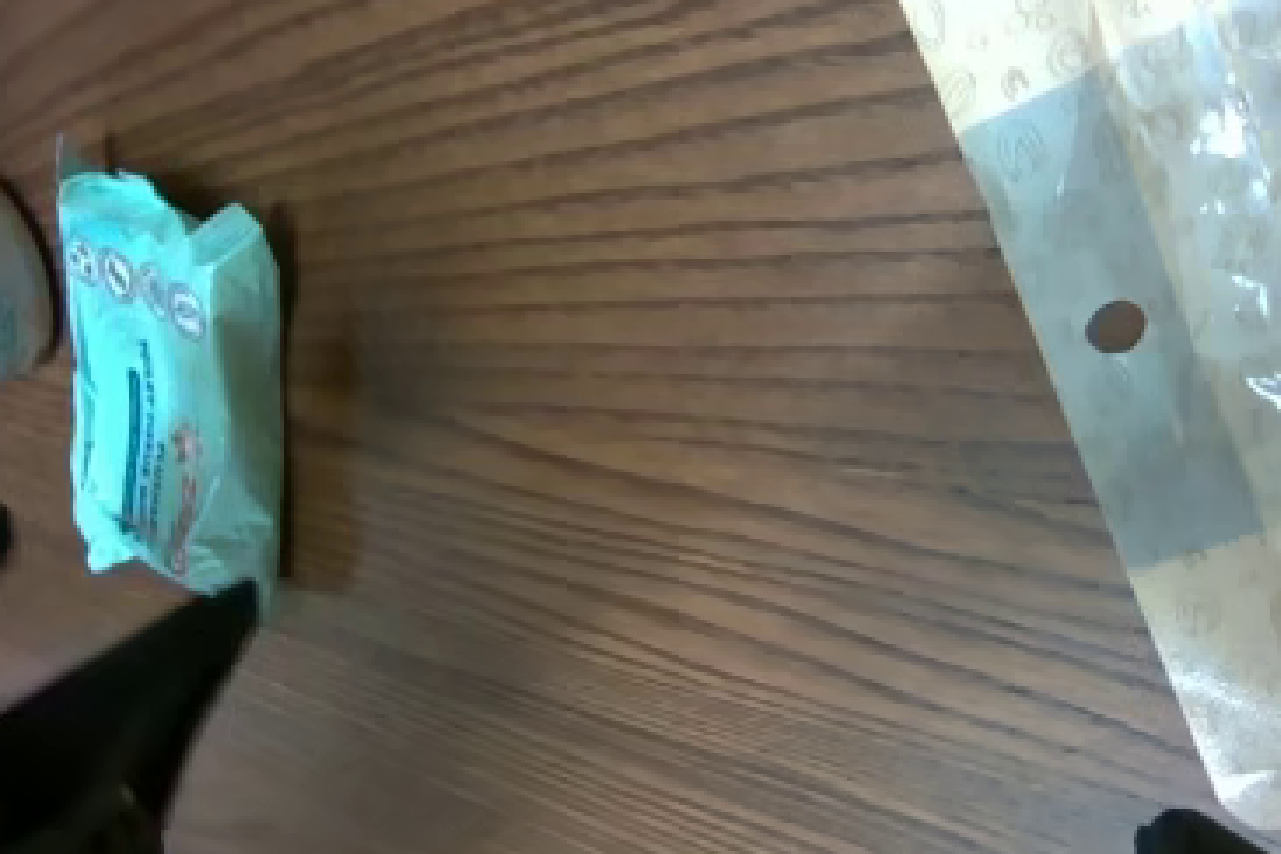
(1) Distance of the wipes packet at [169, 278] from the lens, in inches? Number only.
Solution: 10.9
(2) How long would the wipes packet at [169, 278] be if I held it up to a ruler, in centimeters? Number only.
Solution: 10.0
